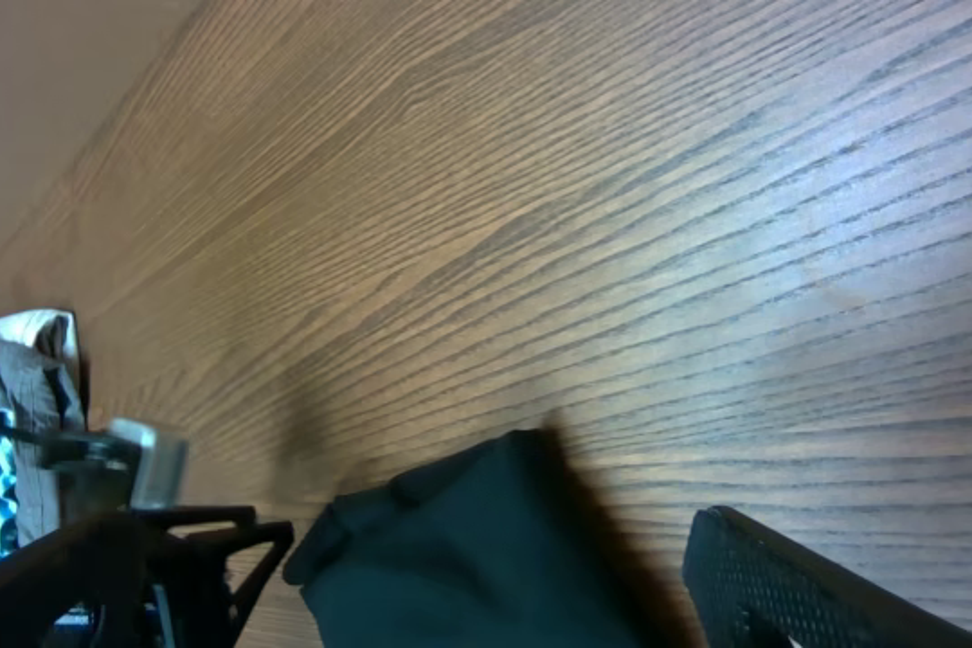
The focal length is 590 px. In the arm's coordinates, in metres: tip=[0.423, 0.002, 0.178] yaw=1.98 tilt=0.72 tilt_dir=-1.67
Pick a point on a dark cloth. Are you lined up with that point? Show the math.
Dark cloth: pixel (449, 558)
Going straight down, the gripper lands at: (692, 370)
Offset right in the picture ~ -0.100 m
Offset up in the picture ~ -0.103 m
Picture right, in the arm's axes = (cos(yaw), sin(yaw)) = (cos(1.98), sin(1.98)) = (-0.398, 0.917)
Picture up, in the arm's axes = (-sin(yaw), cos(yaw)) = (-0.917, -0.398)
Move = offset right * picture right + offset up * picture up = -0.100 * (-0.398, 0.917) + (-0.103) * (-0.917, -0.398) = (0.134, -0.051) m
Goal = tip + move = (0.423, 0.002) + (0.134, -0.051) = (0.557, -0.049) m
Length of the move = sqrt(0.134**2 + (-0.051)**2) = 0.143 m
Lined up (within 0.02 m)? 0.143 >= 0.02, so no
